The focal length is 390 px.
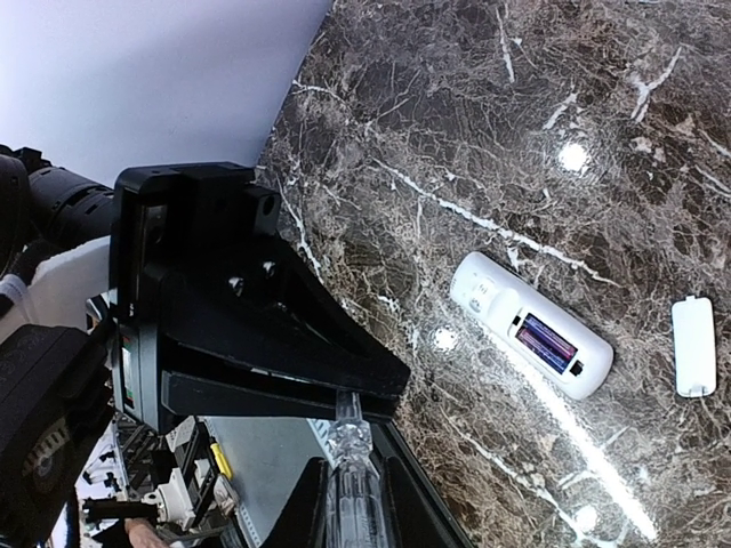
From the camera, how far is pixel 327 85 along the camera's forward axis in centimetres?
48.8

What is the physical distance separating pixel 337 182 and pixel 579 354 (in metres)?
0.333

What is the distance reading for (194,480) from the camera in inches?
32.86

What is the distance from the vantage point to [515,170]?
0.937ft

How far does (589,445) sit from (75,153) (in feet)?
2.405

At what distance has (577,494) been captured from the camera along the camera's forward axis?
227 mm

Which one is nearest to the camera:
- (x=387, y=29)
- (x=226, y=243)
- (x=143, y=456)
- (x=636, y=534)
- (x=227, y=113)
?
(x=226, y=243)

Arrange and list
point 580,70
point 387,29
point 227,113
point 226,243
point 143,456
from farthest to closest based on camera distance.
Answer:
point 143,456
point 227,113
point 387,29
point 580,70
point 226,243

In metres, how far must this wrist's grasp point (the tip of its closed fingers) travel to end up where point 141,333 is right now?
0.081

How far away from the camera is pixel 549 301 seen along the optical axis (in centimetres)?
25.4

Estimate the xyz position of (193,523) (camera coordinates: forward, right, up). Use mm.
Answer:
(838, -428, -661)

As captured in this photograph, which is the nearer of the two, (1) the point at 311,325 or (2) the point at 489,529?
(1) the point at 311,325

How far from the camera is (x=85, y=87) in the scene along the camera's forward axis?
17.15 inches

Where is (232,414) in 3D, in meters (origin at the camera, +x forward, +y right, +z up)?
(0.121, -0.041, -0.047)

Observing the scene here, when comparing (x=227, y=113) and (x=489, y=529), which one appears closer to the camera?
(x=489, y=529)

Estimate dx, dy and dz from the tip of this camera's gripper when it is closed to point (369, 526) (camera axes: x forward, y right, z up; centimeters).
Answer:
(-3.0, 0.2, 0.5)

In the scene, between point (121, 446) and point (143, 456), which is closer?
point (121, 446)

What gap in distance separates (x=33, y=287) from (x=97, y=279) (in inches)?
1.11

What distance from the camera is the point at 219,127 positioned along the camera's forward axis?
0.586m

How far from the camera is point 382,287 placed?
0.397 meters

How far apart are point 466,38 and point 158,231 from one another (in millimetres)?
341

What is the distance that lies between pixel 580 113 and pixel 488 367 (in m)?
0.212

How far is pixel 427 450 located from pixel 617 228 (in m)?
0.253

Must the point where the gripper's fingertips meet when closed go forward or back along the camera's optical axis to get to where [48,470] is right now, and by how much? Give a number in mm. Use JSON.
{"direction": "back", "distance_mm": 32}

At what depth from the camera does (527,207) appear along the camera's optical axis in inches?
10.98

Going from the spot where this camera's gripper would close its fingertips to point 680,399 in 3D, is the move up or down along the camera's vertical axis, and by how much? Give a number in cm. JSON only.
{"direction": "down", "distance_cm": 2.7}

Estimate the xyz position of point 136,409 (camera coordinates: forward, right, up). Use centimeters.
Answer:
(12.9, -8.4, -5.2)
